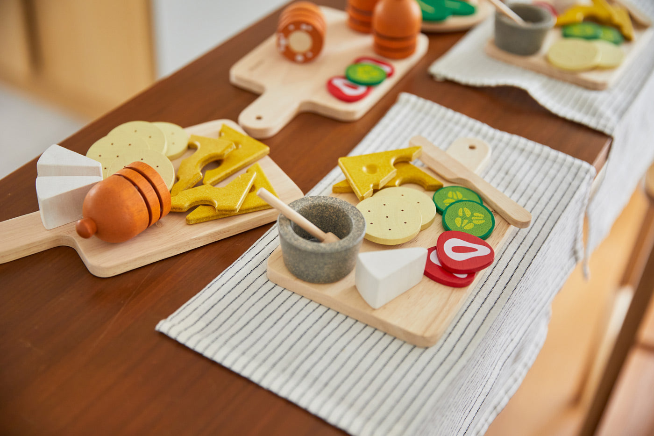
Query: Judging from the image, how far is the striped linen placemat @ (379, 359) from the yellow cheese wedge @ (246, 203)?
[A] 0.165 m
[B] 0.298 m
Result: A
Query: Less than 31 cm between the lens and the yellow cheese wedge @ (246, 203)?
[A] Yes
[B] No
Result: B
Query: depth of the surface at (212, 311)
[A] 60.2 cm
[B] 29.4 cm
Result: A
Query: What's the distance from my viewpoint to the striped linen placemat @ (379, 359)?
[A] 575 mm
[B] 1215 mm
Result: A
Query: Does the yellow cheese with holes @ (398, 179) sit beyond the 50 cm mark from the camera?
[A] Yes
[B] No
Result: A
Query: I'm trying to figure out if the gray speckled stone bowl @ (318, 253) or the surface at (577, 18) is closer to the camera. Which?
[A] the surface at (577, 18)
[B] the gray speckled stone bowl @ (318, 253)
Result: B
